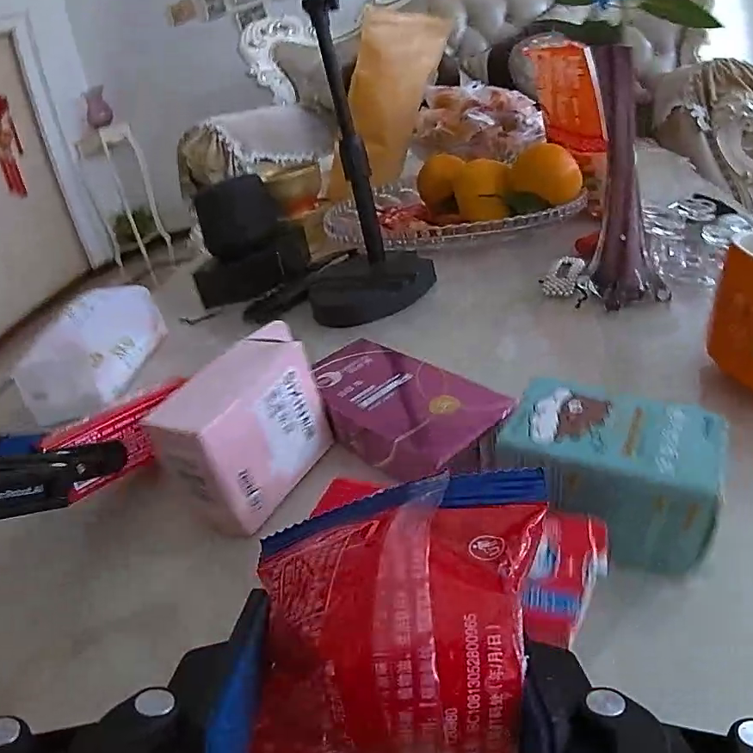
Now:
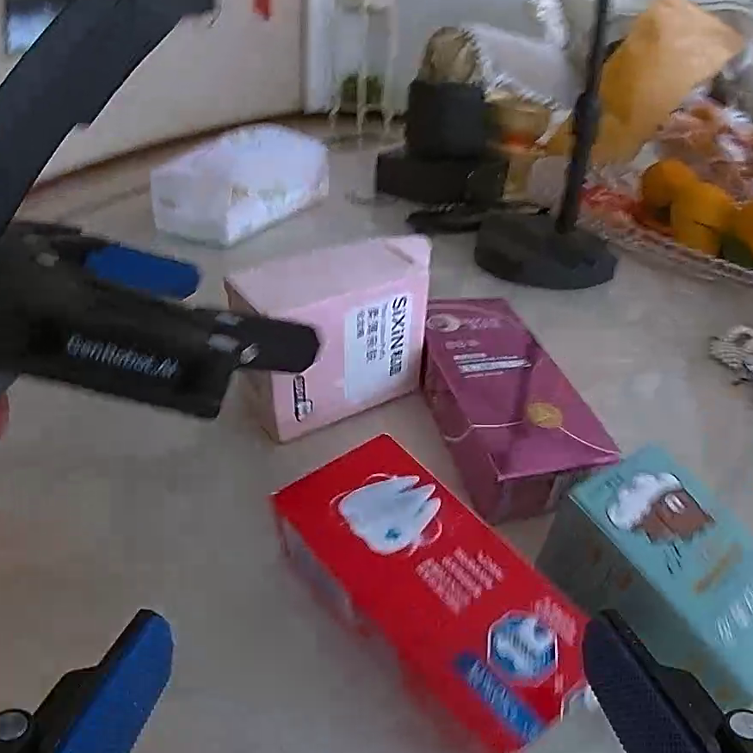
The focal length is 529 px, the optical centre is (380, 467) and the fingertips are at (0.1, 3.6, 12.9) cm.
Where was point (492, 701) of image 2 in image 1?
[532, 604]
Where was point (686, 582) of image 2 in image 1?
[614, 451]
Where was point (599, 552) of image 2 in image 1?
[541, 468]
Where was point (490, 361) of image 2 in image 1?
[379, 389]
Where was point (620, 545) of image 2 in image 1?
[553, 453]
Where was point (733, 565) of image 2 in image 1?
[643, 422]
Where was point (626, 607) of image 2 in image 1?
[582, 496]
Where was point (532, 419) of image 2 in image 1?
[436, 413]
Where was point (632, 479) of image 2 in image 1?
[536, 407]
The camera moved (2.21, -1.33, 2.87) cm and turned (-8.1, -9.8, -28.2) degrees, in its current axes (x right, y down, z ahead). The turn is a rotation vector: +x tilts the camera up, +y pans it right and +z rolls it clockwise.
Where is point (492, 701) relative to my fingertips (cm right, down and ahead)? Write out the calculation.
In image 1: (532, 604)
Lens distortion: too large to triangulate
Depth by eye ≈ 11.2 cm
Right of the camera ≈ 2.6 cm
Down from the camera ≈ 5.4 cm
Offset = (right, down, depth) - fingertips = (2.6, 5.4, 11.2) - (0.1, 3.6, 12.9) = (2.5, 1.8, -1.7) cm
Between the fingers? maybe
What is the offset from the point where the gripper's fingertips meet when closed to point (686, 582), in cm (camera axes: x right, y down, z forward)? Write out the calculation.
In image 1: (614, 451)
Lens distortion: too large to triangulate
Depth by eye ≈ 12.4 cm
Right of the camera ≈ 8.3 cm
Down from the camera ≈ 3.1 cm
Offset = (right, down, depth) - fingertips = (8.3, 3.1, 12.4) - (0.1, 3.6, 12.9) = (8.2, -0.5, -0.5) cm
Between the fingers? no
